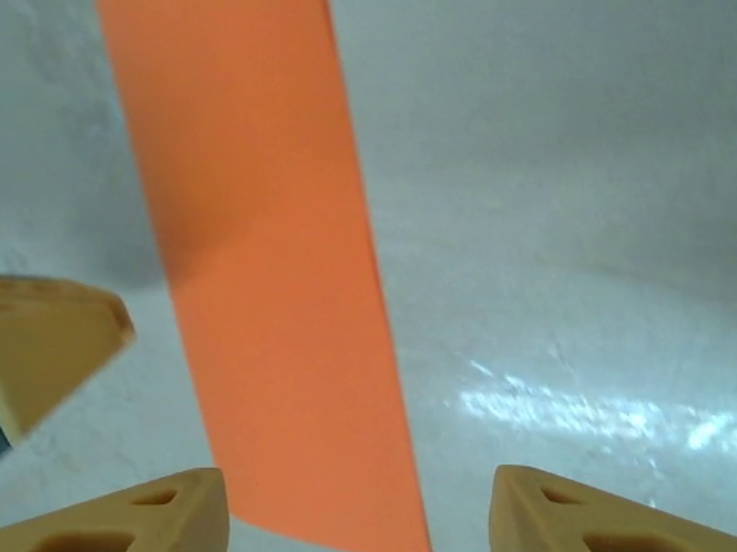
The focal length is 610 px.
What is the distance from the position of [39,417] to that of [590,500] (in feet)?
0.461

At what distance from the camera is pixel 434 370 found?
16.2cm

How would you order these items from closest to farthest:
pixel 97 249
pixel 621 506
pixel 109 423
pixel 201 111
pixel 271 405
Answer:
pixel 621 506
pixel 201 111
pixel 271 405
pixel 97 249
pixel 109 423

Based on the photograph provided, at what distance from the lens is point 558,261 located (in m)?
0.132

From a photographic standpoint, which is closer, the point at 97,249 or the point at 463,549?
the point at 463,549

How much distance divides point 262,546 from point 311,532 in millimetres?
36

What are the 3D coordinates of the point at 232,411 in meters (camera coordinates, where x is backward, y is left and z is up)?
(-0.229, 0.052, -0.052)

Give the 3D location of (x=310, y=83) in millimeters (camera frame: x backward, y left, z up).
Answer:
(-162, 16, 52)

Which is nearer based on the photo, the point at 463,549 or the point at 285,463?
the point at 463,549

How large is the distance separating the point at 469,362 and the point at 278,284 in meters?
0.069

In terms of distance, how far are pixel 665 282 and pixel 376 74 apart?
0.081m

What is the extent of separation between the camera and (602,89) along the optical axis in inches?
4.61

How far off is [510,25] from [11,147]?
0.849 ft

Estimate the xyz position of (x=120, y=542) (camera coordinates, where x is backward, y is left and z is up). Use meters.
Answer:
(-0.071, 0.030, -0.032)

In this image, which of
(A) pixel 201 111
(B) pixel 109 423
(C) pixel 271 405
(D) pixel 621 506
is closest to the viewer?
(D) pixel 621 506

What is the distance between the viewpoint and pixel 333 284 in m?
0.177

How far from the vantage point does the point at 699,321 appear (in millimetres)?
118

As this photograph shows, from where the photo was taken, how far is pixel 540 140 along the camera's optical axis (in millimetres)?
127

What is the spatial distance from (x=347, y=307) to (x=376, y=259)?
0.020m

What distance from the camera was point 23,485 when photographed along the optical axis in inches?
16.96

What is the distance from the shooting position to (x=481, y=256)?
0.472 ft

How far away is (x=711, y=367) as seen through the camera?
0.119 m

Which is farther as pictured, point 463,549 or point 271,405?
point 271,405
